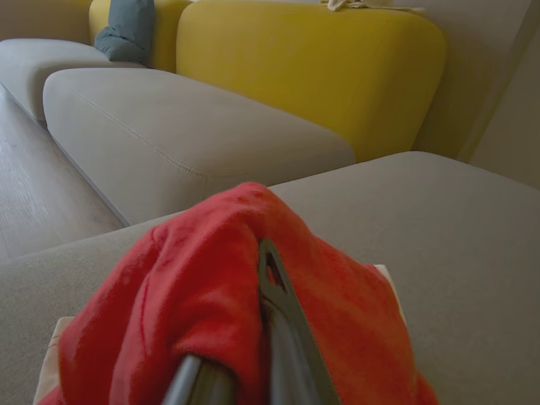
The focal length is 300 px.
Question: dist pixel (233, 20) to the seat cushion at pixel (498, 273)? Use mm. Digits only.
Answer: 1031

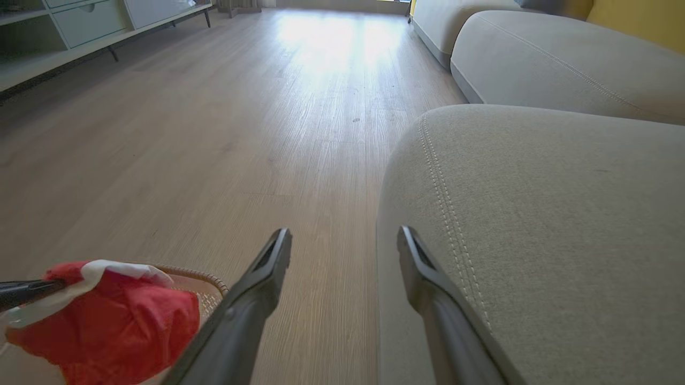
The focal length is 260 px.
Question: dist pixel (257, 21) to the low white cabinet at pixel (81, 21)? Use mm. Digits only.
Answer: 1412

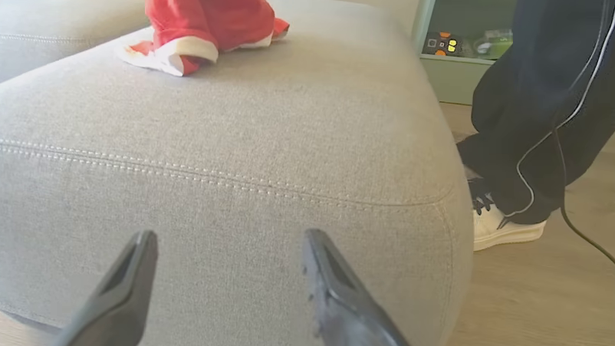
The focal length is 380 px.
Question: dist the seat at pixel (212, 123) to pixel (488, 49)? Use mm. Digits only.
Answer: 1436

